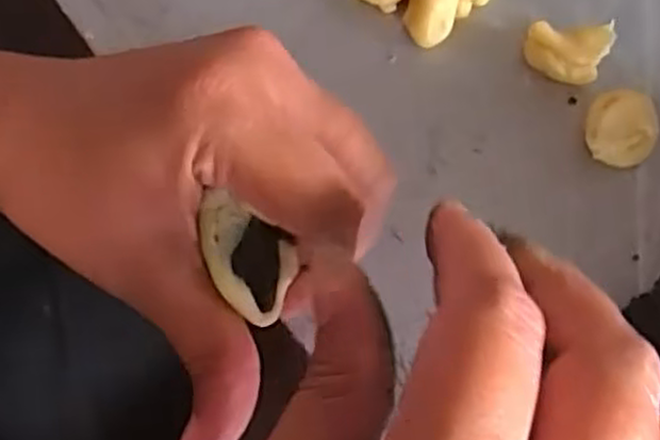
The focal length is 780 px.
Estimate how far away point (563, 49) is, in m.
0.286
